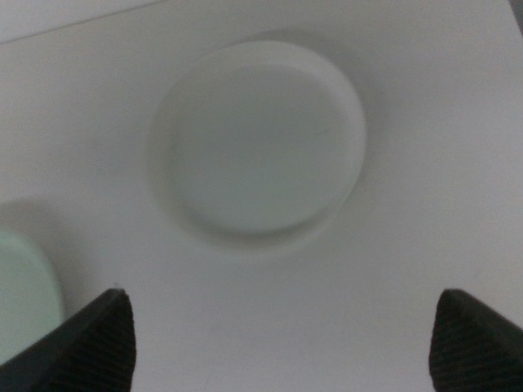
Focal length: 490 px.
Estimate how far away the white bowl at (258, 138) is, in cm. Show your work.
Real size ≈ 17.9 cm
Edge pixels: (182, 221), (337, 66)
Size in the image = √((337 − 182)² + (221 − 66)²) = 219 px
Depth = focal length × real size ÷ size in the image = 490 × 17.9 ÷ 219 = 40.1 cm
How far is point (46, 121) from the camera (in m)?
0.47
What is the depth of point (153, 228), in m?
0.41
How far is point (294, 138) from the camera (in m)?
0.41
